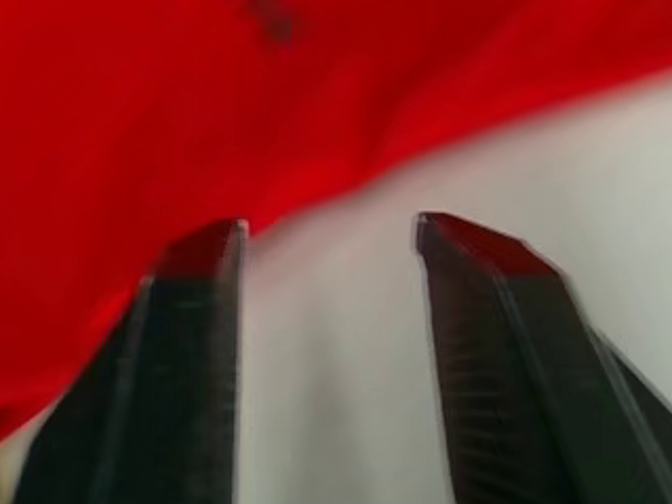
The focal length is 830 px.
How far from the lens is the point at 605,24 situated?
0.148m

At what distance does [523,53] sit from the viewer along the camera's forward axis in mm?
151

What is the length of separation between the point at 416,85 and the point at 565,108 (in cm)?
2.8

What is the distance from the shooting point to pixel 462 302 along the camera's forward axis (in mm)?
85

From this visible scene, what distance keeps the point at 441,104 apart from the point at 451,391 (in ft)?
0.253

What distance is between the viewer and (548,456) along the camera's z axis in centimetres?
6.5

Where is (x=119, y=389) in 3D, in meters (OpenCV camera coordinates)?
(-0.017, 0.011, 0.066)

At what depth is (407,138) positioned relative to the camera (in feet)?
0.507

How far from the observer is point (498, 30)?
5.98 inches

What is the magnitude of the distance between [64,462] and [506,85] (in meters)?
0.113

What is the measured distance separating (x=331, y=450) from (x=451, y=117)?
6.5cm

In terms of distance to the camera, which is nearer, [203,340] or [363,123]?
[203,340]

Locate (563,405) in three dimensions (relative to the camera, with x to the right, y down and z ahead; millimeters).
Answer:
(17, 12, 66)

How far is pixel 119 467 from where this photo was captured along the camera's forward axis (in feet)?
0.201

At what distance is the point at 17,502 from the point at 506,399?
0.129 feet

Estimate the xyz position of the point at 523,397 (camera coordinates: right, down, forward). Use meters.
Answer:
(0.015, 0.011, 0.068)

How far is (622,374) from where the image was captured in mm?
70

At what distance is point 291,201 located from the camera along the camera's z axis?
0.159m

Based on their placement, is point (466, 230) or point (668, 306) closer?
point (466, 230)

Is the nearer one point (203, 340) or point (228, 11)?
point (203, 340)
